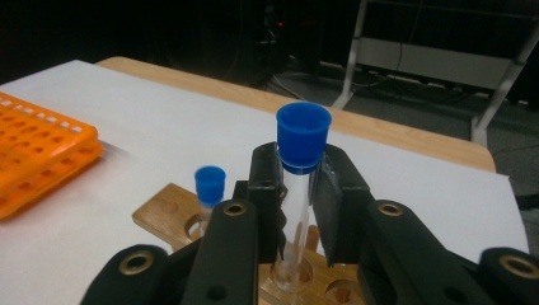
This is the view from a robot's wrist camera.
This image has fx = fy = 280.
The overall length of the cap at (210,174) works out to 2.2 cm.
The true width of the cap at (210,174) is 1.4 cm.
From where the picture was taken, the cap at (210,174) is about 14.7 cm away.
